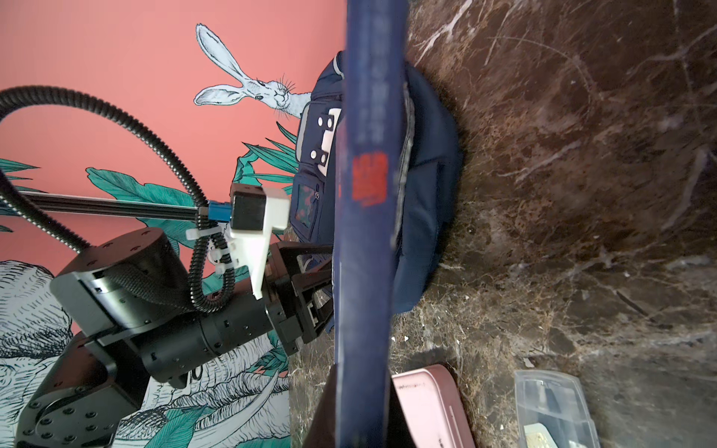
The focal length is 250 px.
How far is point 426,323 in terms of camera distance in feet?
0.967

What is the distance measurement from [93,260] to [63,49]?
50.2 centimetres

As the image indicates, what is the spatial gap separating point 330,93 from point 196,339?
0.426 meters

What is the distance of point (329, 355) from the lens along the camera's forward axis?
534 mm

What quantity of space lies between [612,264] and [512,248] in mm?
62

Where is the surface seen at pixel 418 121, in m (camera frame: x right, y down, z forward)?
(0.065, -0.108, 0.261)

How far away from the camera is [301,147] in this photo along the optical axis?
550 mm

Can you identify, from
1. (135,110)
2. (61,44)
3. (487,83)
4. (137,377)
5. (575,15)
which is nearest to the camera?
(575,15)

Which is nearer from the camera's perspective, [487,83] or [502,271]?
[502,271]

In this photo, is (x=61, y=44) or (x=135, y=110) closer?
(x=61, y=44)

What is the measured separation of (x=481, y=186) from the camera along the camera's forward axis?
9.57 inches

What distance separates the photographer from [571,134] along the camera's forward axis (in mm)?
182

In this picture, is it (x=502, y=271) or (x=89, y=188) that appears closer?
(x=502, y=271)

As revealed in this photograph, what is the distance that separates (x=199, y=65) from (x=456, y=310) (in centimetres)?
59.0

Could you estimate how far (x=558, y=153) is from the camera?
18.8 cm

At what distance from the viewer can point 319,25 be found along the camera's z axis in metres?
0.446

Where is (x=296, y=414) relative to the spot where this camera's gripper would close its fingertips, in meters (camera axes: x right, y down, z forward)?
(-0.167, 0.435, 0.619)

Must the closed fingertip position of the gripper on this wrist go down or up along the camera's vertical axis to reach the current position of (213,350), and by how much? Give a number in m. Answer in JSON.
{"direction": "down", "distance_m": 0.049}

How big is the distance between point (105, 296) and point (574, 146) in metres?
0.347

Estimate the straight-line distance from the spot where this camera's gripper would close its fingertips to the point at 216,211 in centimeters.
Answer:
16.3

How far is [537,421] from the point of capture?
17.6 centimetres

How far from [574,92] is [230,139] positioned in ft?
2.211

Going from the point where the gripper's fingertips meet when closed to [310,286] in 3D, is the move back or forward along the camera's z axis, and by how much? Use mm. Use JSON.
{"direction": "forward", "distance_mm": 136}

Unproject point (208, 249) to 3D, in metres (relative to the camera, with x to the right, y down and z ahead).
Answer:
(-0.119, 0.014, 0.204)

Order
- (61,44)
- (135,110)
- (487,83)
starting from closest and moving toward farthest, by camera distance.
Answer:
(487,83) < (61,44) < (135,110)

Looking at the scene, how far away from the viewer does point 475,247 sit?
0.801ft

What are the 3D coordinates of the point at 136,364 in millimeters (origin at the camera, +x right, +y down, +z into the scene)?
(-186, 105, 212)
